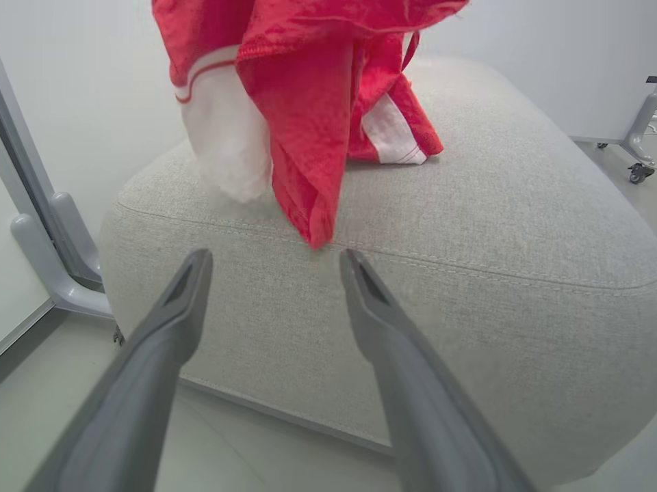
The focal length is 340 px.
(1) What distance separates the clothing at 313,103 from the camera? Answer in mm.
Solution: 197
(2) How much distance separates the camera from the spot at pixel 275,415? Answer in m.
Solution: 0.417
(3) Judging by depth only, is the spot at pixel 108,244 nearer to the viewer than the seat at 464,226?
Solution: No.
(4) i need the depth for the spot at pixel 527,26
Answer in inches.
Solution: 42.1
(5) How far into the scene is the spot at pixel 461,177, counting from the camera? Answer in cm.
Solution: 31.5
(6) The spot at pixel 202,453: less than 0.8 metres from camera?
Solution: Yes.
